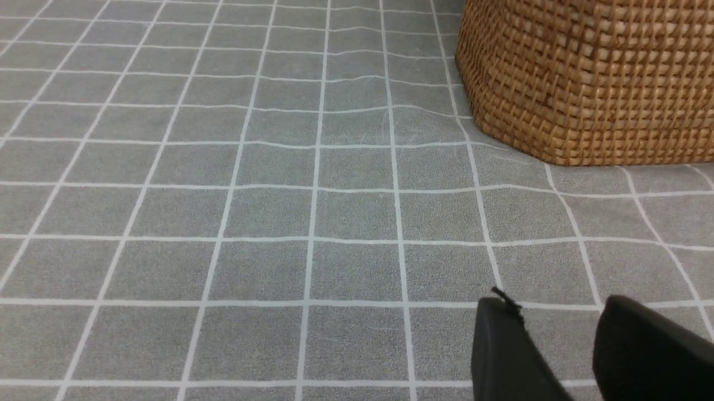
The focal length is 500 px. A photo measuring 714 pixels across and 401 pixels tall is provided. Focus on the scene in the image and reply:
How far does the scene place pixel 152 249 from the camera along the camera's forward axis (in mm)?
259

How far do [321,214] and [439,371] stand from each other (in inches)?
4.26

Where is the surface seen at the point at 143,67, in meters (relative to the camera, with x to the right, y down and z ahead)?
(-0.163, -0.105, 0.379)

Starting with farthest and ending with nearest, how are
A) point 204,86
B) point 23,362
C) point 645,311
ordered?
1. point 204,86
2. point 23,362
3. point 645,311

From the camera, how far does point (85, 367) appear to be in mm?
213

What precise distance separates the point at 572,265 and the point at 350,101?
0.619 ft

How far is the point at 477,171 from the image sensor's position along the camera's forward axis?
1.048 feet

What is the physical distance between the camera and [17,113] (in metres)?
0.330

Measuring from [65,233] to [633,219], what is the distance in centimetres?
31.5

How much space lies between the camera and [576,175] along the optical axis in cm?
32.2

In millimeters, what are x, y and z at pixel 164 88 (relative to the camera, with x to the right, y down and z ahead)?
(-139, -84, 361)

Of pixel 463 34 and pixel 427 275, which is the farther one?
pixel 463 34

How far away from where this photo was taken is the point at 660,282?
26.5 centimetres

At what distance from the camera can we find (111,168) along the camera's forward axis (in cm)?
29.9

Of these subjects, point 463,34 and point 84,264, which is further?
point 463,34

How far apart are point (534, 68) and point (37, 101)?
32.4cm

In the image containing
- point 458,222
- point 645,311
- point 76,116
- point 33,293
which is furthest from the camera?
point 76,116

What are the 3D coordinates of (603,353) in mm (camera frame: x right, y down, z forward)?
(55, 33, 115)

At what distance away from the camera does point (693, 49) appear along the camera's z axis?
27.5cm

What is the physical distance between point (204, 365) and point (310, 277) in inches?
2.54

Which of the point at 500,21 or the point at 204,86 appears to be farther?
the point at 204,86

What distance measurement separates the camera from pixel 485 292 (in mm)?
254

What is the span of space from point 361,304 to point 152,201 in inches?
5.24
